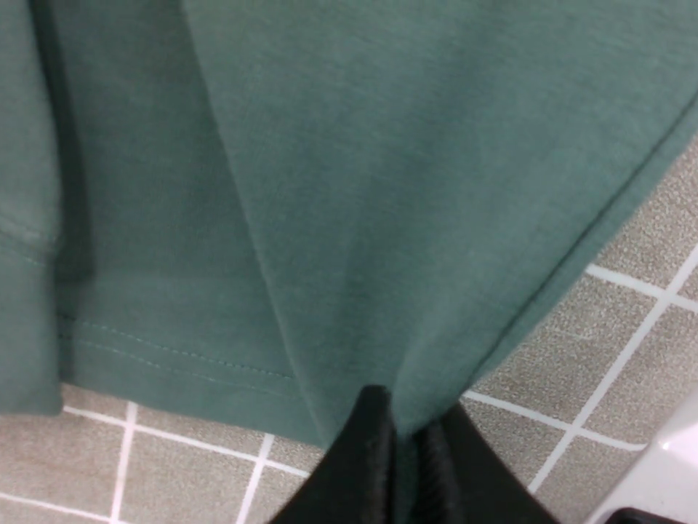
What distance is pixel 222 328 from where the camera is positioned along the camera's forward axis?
164 mm

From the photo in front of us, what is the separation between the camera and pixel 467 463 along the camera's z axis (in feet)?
0.28

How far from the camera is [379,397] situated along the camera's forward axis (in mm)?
108

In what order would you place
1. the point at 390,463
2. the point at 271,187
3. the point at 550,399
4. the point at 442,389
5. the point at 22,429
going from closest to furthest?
the point at 390,463 < the point at 442,389 < the point at 271,187 < the point at 550,399 < the point at 22,429

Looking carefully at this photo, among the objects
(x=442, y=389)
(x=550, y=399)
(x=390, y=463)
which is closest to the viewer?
(x=390, y=463)

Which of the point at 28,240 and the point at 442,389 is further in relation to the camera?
the point at 28,240

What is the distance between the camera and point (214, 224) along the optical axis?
0.493ft

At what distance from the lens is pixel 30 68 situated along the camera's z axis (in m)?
0.13

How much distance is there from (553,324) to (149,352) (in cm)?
10.1

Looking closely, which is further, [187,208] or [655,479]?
[655,479]

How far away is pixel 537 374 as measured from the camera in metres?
0.17

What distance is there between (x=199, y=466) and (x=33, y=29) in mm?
123

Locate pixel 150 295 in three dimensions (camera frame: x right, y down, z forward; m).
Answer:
(-0.047, 0.008, 0.161)

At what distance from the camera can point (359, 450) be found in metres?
0.09

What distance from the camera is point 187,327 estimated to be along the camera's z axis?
165mm

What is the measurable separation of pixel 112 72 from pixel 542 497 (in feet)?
0.52

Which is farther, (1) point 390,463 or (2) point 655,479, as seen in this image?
(2) point 655,479

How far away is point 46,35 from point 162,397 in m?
0.09

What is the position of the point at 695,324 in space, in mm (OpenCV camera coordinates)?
(84, 15, 154)

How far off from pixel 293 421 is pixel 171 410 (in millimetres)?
33

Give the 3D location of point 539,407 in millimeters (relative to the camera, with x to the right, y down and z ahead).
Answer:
(51, 39, 172)

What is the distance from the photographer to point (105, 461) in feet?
0.64

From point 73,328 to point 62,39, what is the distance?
0.231 feet
